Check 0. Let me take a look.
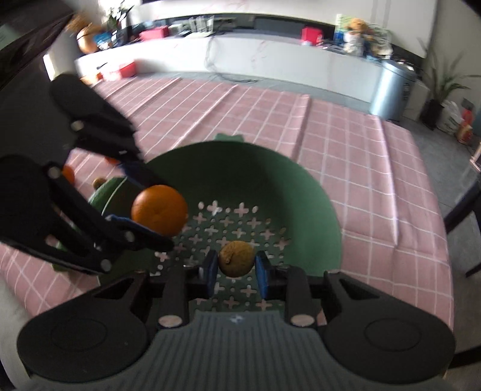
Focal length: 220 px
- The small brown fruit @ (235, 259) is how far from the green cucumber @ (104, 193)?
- Looks like 8.1 inches.
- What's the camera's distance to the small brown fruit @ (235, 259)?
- The camera is 5.2 inches from the small brown fruit @ (235, 259).
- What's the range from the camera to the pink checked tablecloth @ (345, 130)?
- Approximately 15.1 inches.
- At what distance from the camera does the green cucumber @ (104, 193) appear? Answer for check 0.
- The green cucumber @ (104, 193) sits about 9.8 inches away.
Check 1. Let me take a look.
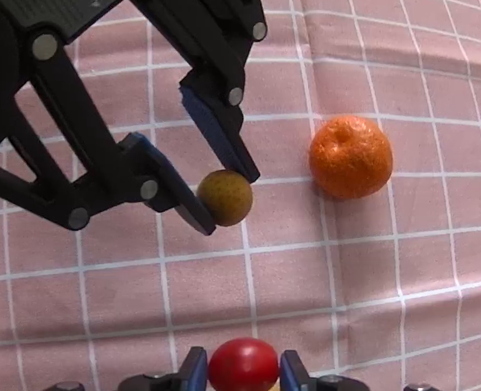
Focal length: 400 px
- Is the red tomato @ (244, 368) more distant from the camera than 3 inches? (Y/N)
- Y
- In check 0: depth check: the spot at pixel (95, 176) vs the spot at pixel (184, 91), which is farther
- The farther one is the spot at pixel (184, 91).
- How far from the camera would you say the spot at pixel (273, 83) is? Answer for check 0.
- Estimated at 56.8 inches.
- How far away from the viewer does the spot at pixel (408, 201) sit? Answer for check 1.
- Somewhere near 9.6 inches.
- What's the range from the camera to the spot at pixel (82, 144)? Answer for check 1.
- 4.4 inches from the camera.
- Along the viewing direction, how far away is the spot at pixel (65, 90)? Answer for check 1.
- The spot at pixel (65, 90) sits about 4.0 inches away.
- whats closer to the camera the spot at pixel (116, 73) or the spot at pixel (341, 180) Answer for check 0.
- Pretty sure it's the spot at pixel (341, 180).
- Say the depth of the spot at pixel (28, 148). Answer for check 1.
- 3.9 inches or so.
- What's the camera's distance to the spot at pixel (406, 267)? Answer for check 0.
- It's about 8.3 inches away.
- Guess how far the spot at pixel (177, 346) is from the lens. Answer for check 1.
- Around 8.3 inches.
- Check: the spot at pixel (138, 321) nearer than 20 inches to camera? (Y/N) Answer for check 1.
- Y
